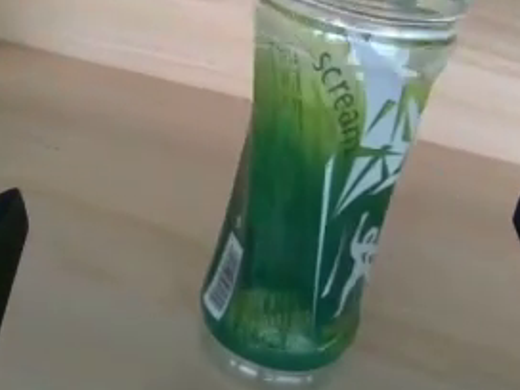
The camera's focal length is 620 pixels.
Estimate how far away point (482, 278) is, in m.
0.37
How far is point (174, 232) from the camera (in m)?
0.36
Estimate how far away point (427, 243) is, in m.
0.39
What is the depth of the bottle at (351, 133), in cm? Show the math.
Actual size ~ 5.7 cm
Opposite edges: (251, 106), (409, 150)
Size in pixels = sqrt((409 - 251)**2 + (150 - 106)**2) = 164 px
Depth = focal length * actual size / size in pixels = 620 * 5.7 / 164 = 21.5 cm
